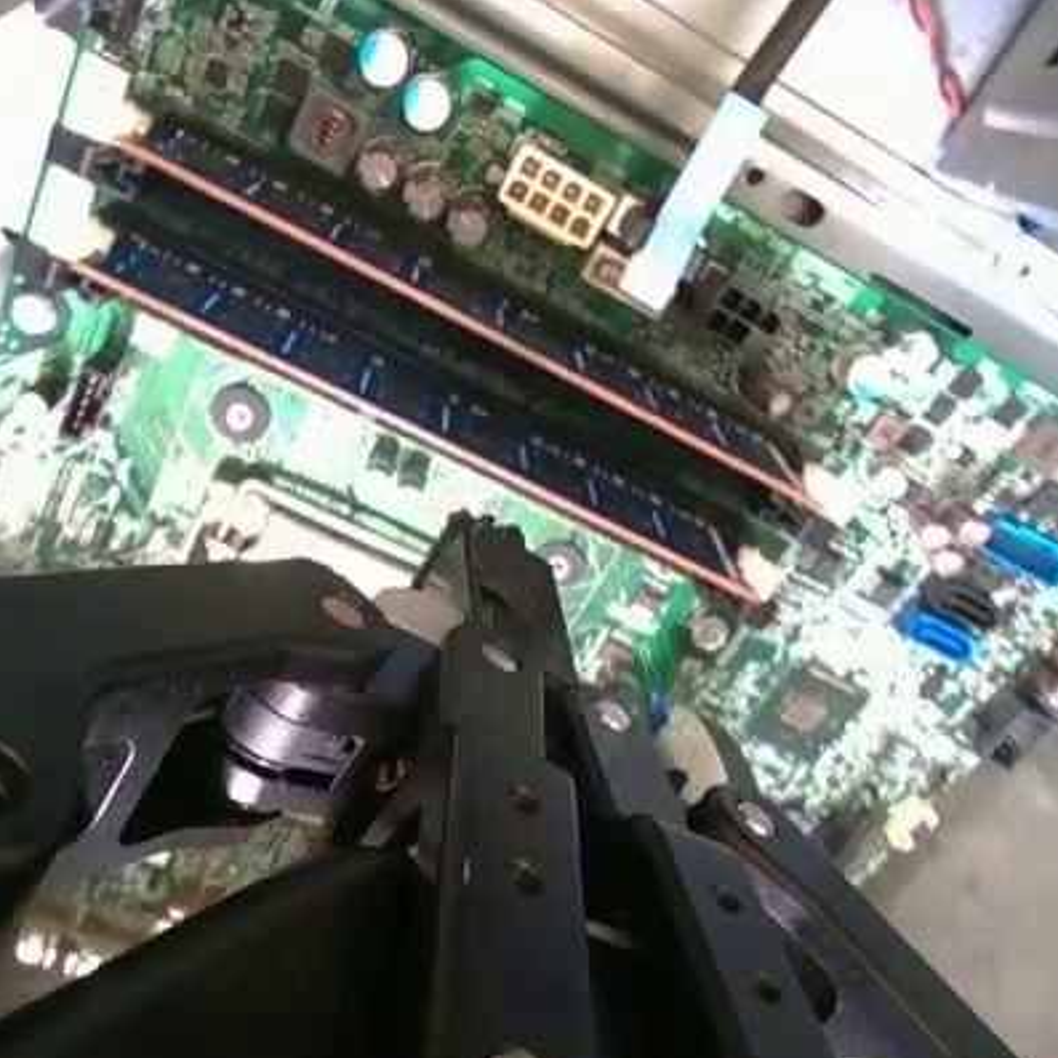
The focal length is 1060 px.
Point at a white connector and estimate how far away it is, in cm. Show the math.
Pixel: (547, 195)
Endpoints: (508, 171), (602, 226)
Size in the image = √((602 − 508)² + (226 − 171)²) = 109 px
Actual size ≈ 1.9 cm
Distance from the camera = focal length × actual size / size in the image = 1060 × 1.9 / 109 = 18.5 cm
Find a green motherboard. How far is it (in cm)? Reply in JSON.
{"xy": [209, 457], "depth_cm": 22.0}
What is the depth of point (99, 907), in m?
0.29
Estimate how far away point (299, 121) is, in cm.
18.0
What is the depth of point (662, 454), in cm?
21.3
